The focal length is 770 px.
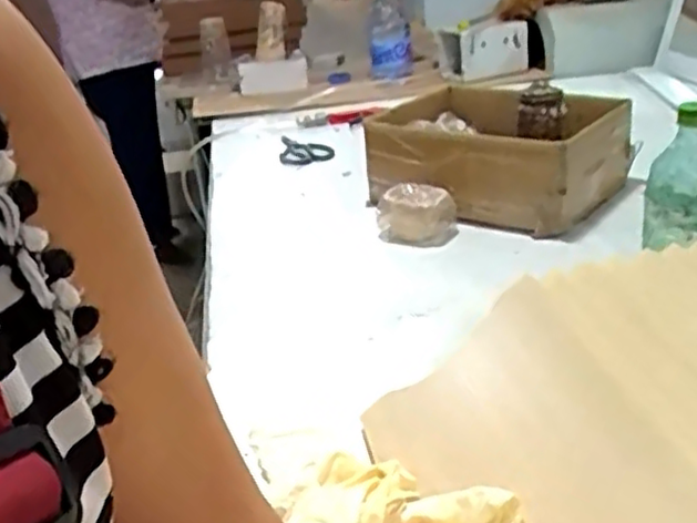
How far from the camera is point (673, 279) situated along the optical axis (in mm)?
627

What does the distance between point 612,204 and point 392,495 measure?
700 millimetres

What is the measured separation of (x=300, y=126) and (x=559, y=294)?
1.05 meters

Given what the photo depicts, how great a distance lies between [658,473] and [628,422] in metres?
0.05

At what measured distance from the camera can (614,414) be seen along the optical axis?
508mm

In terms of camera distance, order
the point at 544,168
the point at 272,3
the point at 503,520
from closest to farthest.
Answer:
the point at 503,520 → the point at 544,168 → the point at 272,3

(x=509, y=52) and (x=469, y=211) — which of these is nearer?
(x=469, y=211)

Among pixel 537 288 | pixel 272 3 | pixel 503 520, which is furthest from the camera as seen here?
pixel 272 3

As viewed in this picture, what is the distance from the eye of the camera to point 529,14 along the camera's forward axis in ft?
7.10

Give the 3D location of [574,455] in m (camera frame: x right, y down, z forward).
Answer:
(0.149, 0.128, 0.504)

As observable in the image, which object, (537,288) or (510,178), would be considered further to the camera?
(510,178)

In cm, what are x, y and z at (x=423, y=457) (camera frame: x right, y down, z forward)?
(5.8, 15.2, 59.5)

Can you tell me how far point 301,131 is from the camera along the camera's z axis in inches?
62.03

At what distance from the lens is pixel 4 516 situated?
0.498 ft

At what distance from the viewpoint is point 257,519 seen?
32.0 centimetres

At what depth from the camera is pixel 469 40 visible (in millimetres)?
1944

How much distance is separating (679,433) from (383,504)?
189 millimetres

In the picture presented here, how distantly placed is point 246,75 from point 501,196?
1.18 meters

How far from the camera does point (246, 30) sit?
81.79 inches

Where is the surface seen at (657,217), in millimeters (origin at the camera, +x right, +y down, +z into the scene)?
(327, -46, 808)

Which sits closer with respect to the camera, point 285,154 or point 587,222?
point 587,222

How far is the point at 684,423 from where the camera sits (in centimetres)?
46.4

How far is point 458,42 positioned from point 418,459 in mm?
1600
